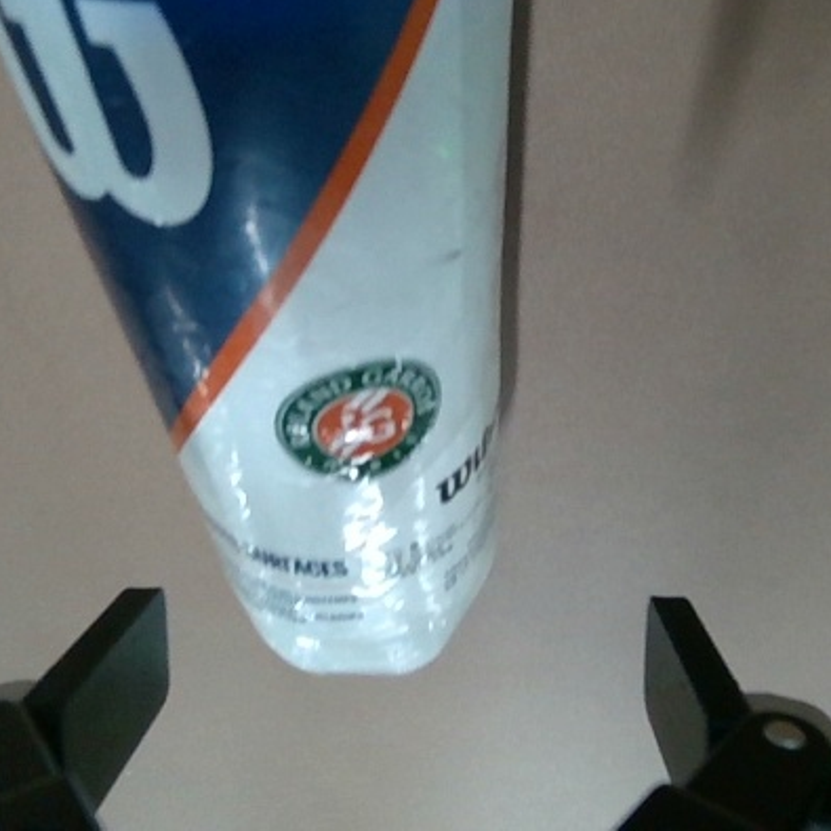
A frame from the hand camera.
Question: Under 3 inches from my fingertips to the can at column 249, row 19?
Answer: No.

